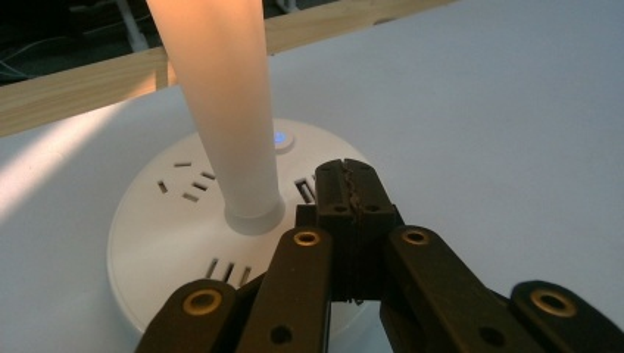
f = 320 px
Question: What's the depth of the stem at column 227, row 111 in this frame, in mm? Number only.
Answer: 80

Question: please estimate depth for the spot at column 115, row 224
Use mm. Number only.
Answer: 127

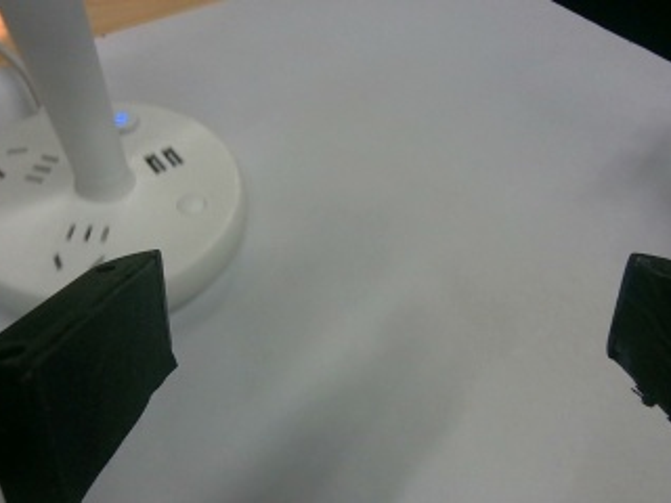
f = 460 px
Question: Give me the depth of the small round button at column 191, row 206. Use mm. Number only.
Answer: 200

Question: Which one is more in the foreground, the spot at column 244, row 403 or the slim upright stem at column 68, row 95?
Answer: slim upright stem at column 68, row 95

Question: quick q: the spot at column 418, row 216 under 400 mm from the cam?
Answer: yes

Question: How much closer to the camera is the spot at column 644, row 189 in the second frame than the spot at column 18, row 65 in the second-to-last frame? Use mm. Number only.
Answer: 1070

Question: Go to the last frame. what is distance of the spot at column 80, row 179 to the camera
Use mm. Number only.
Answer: 185

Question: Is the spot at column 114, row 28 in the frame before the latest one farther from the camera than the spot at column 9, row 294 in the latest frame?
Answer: yes

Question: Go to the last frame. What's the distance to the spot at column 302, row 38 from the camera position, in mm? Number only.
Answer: 348

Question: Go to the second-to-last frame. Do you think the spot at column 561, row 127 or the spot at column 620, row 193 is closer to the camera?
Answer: spot at column 620, row 193

